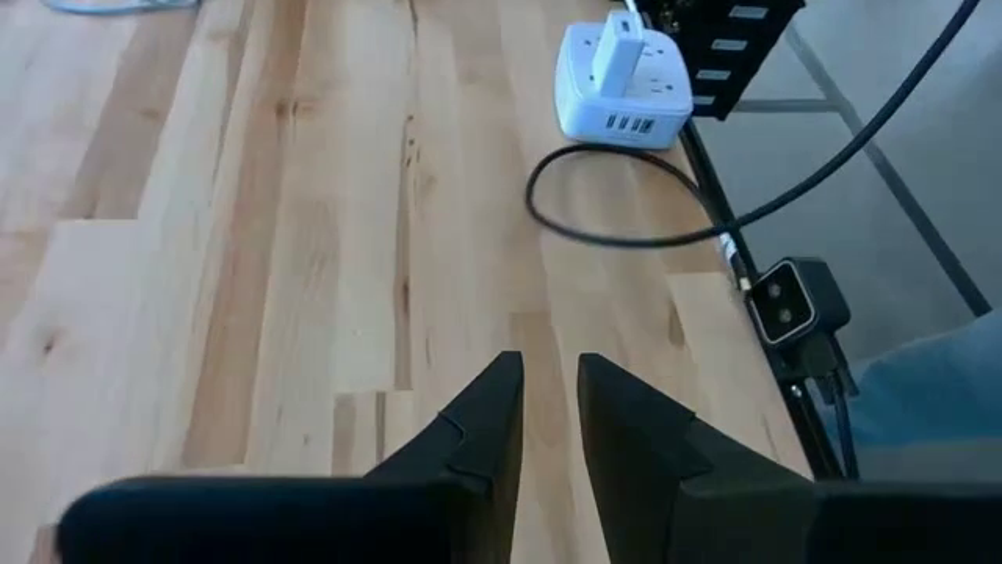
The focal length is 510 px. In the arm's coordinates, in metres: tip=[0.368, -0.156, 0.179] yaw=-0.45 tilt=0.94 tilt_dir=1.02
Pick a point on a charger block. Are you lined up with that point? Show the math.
Charger block: pixel (637, 118)
Spot straight below the gripper: (480, 518)
Gap right in the picture ≈ 0.112 m
Gap up in the picture ≈ 0.277 m
Picture right, in the arm's axes = (cos(yaw), sin(yaw)) = (cos(-0.45), sin(-0.45)) = (0.900, -0.435)
Picture up, in the arm's axes = (-sin(yaw), cos(yaw)) = (0.435, 0.900)
Move = gap right × picture right + gap up × picture up = 0.112 × (0.900, -0.435) + 0.277 × (0.435, 0.900) = (0.221, 0.201) m
Target = tip + move = (0.368, -0.156) + (0.221, 0.201) = (0.589, 0.045) m
Distance to move = √(0.221² + 0.201²) = 0.299 m
Lined up (within 0.02 m)? 0.299 ≥ 0.02, so no
